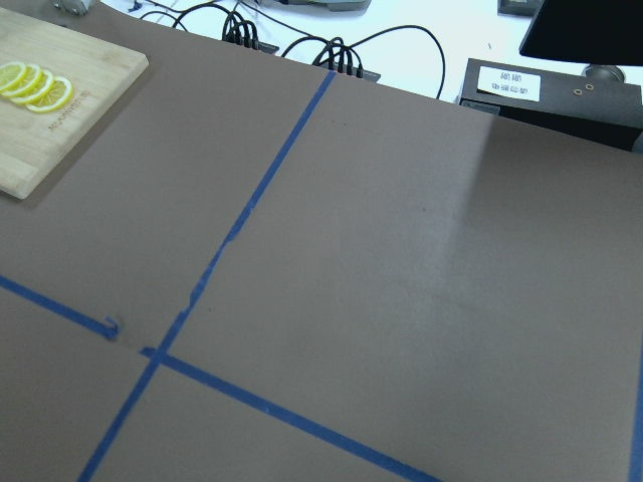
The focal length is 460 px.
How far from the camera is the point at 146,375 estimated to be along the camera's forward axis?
1.373 feet

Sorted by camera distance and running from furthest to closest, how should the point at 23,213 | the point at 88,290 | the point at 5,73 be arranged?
the point at 5,73 > the point at 23,213 > the point at 88,290

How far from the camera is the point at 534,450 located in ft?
1.238

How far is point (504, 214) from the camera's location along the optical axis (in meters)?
0.486

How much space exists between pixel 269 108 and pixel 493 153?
270 millimetres

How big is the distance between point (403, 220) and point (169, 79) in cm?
35.9

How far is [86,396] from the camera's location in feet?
1.349

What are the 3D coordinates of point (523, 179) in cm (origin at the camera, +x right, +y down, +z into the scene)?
(21.9, -6.6, 50.7)

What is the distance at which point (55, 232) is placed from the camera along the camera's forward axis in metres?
0.496

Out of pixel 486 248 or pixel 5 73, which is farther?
pixel 5 73

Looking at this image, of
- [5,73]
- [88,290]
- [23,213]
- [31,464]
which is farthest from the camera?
[5,73]

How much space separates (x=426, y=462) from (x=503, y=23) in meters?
0.719

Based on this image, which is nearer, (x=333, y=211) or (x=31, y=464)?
(x=31, y=464)

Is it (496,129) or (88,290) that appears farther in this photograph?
(496,129)

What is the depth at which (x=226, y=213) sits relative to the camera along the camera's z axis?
499 mm

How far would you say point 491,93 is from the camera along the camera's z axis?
616 millimetres

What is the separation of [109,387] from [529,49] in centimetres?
57.4

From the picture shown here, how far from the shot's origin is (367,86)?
58.2cm

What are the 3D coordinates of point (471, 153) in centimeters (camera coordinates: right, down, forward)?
(16.8, -9.8, 52.6)

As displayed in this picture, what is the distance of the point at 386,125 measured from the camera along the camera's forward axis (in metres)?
0.551

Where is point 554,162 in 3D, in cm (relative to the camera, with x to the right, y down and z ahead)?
(25.7, -8.6, 51.6)

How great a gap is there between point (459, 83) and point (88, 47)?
20.93 inches

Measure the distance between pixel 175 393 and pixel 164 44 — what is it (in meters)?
0.469
